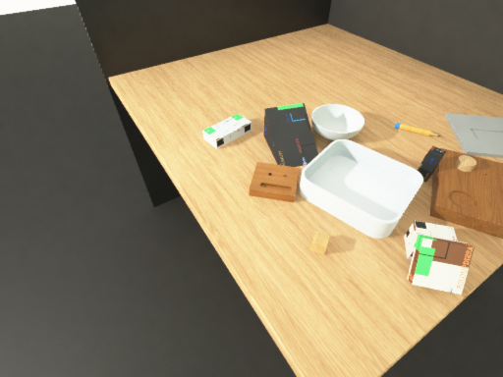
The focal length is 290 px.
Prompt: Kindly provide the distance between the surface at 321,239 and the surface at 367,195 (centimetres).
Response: 16.2 centimeters.

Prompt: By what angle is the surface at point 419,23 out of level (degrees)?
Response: 90°.

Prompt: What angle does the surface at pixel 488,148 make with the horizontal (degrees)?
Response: 1°.

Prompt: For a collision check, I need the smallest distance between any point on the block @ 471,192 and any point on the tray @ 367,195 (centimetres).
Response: 3.1 centimeters.

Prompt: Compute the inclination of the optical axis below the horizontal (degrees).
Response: 46°.

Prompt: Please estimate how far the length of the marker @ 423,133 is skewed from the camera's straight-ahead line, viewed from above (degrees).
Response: 63°.

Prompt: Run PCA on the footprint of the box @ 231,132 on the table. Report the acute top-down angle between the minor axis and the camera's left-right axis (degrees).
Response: 48°.

